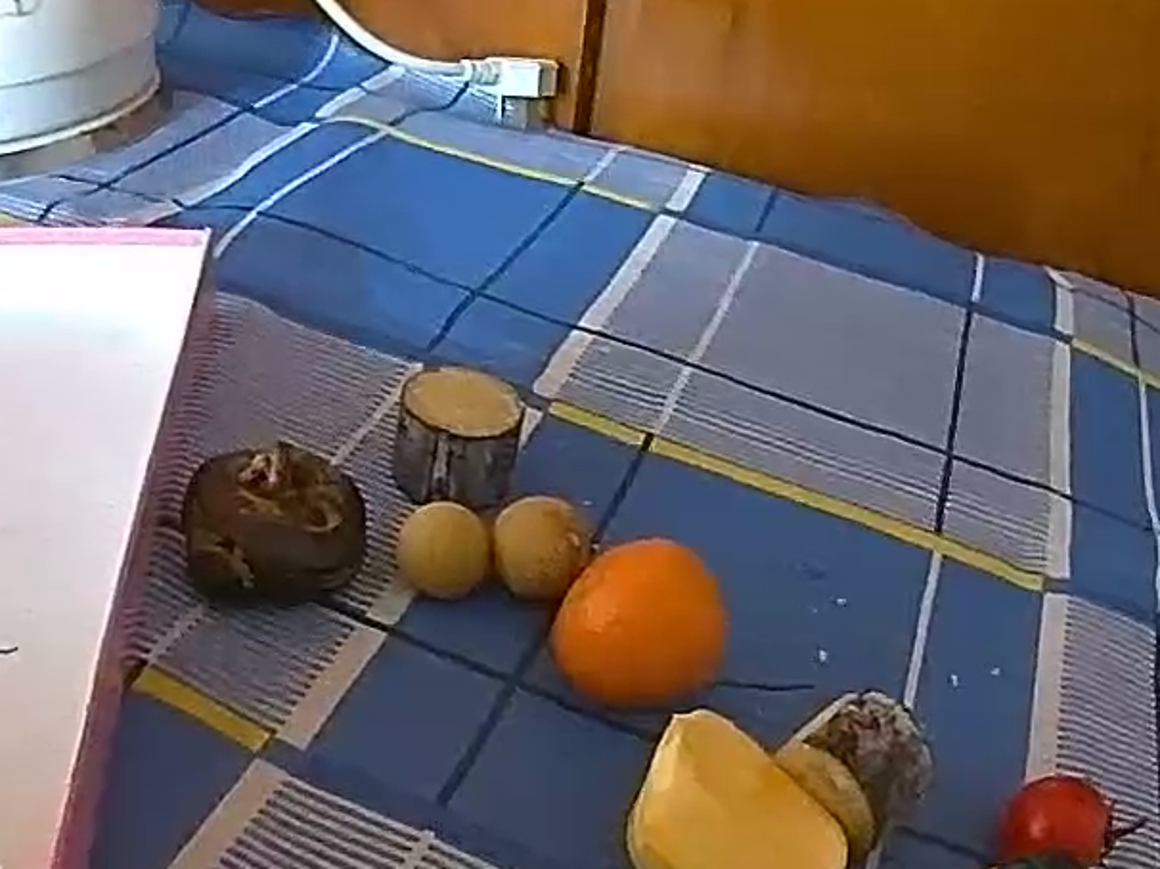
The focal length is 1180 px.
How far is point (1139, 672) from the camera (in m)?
0.303
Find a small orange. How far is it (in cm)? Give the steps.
Position in the image: (640, 632)
Edges: (554, 623), (726, 623)
Apparent span = 726 - 554 = 172 px
Physical span ~ 3.9 cm
Depth = focal length * physical span / apparent span = 1180 * 3.9 / 172 = 26.8 cm
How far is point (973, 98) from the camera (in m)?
0.481
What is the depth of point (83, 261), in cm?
36.5
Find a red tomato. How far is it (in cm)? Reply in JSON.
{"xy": [1055, 812], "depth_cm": 24.0}
